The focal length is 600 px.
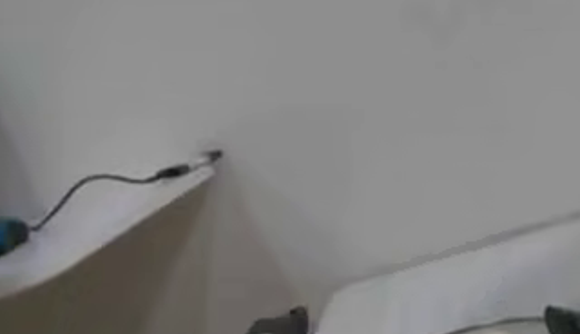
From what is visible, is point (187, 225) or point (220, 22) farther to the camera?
point (187, 225)

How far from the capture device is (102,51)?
32.60 inches

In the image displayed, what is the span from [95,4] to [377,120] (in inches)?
15.35

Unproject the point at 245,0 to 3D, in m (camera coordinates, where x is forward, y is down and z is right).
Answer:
(0.758, -0.203, -0.051)

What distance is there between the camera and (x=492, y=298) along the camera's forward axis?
593 mm

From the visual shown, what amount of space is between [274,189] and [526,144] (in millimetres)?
330

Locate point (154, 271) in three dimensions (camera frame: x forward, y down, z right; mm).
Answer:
(884, 148, -186)

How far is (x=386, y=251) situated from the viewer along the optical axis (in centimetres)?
78.1

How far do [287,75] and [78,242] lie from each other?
0.332 metres

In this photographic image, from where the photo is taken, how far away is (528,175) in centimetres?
70.6

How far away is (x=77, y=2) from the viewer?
2.696 feet

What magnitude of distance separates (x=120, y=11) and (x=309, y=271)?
0.413 metres

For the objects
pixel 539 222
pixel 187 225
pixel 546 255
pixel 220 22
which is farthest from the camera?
pixel 187 225

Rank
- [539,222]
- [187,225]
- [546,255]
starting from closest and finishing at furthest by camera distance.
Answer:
[546,255], [539,222], [187,225]

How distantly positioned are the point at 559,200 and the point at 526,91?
0.470 feet

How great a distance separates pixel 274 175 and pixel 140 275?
25.5 cm

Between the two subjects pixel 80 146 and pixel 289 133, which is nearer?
pixel 289 133

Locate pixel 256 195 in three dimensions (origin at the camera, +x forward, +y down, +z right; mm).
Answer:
(814, 38, -41)

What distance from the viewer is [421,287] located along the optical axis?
688 mm

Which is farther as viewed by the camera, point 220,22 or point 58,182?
point 58,182

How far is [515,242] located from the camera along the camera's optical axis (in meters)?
0.705

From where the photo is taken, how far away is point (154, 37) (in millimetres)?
803

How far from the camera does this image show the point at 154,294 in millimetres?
893
